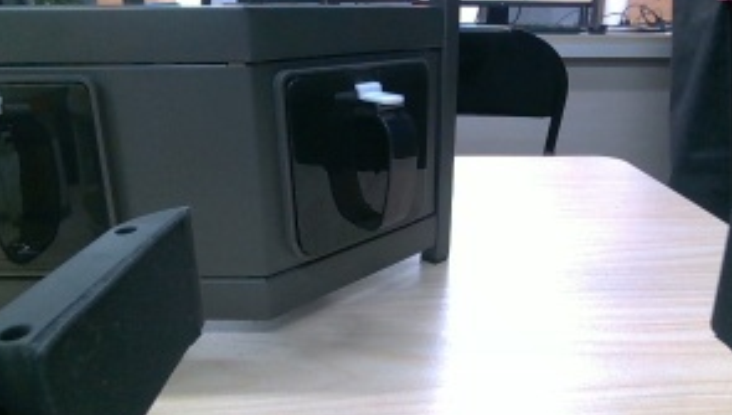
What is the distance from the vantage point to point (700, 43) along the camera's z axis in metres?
1.181

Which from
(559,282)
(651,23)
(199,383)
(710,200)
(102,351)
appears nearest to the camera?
(102,351)

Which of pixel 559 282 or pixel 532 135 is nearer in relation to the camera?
pixel 559 282

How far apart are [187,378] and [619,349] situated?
0.173 meters

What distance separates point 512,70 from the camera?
1.017 metres

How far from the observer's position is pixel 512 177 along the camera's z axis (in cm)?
45.9

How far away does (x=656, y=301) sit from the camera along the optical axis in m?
0.253

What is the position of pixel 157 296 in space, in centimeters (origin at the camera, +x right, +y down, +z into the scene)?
(-3.1, 1.3, 8.4)

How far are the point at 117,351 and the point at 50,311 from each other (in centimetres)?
1.2

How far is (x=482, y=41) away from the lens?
3.291 feet

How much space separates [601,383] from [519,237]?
0.471 ft

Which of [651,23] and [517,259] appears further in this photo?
[651,23]

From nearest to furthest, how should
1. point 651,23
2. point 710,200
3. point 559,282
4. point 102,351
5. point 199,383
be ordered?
point 102,351 < point 199,383 < point 559,282 < point 710,200 < point 651,23

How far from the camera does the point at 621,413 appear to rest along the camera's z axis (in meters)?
0.184

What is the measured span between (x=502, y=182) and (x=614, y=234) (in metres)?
0.125

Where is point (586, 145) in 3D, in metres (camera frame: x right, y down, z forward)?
(0.657, -0.184, 1.556)

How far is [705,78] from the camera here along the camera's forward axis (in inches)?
46.21

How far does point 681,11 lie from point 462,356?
1.357 meters

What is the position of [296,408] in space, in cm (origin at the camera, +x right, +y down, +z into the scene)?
(-2.4, 7.1, 19.5)

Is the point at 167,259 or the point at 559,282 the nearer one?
the point at 167,259

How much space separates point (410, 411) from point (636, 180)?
34.3 centimetres

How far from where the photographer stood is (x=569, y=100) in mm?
1540

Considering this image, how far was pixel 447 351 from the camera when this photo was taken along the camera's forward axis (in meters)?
0.224
